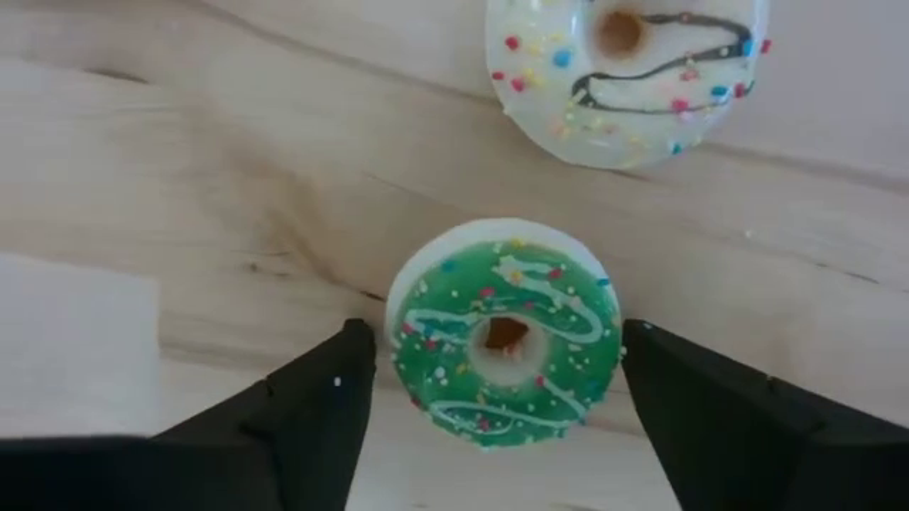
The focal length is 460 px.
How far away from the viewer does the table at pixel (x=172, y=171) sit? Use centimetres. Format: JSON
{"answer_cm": 10.2}
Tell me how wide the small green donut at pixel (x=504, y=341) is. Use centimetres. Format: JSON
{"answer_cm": 4.7}
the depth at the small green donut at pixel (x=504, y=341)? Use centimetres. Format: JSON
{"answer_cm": 10.0}
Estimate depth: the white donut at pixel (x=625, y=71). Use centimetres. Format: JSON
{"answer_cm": 8.1}
